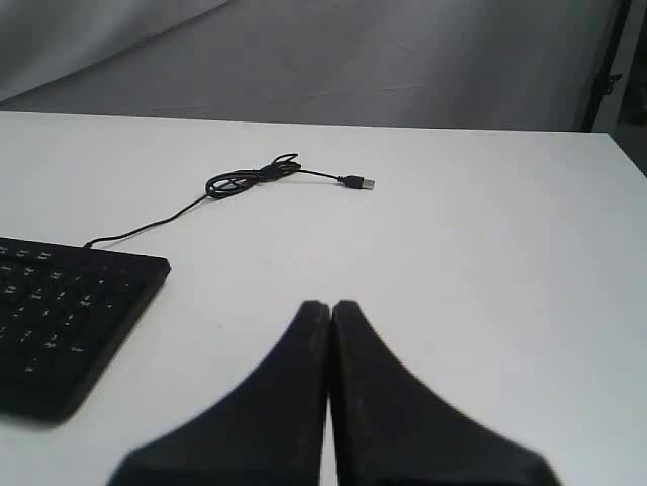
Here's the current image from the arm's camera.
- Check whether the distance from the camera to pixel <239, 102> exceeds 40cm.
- Yes
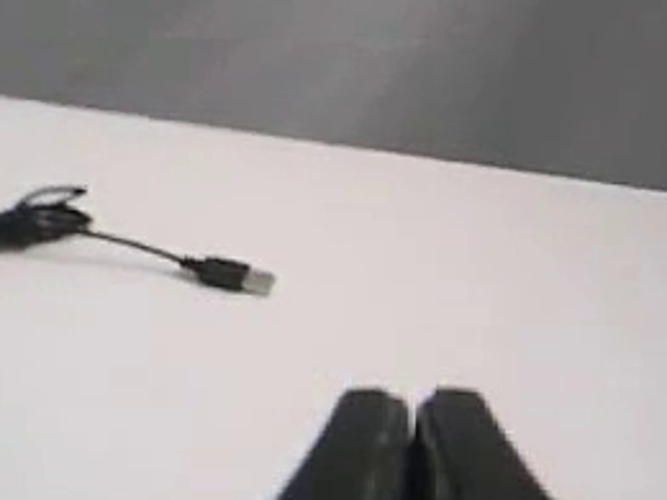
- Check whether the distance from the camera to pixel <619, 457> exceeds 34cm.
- Yes
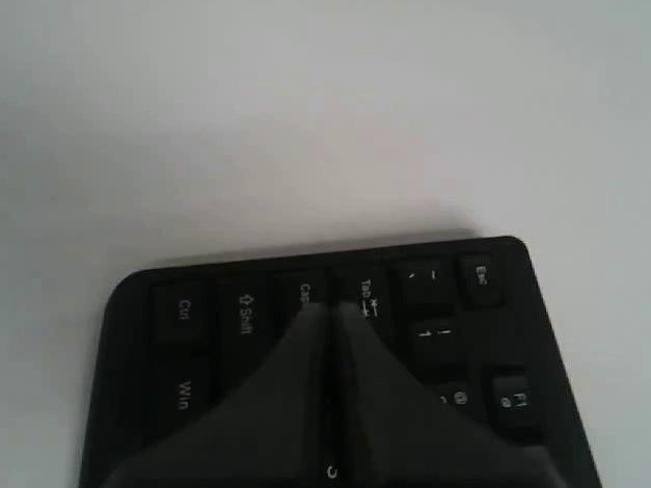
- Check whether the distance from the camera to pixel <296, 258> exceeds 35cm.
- No
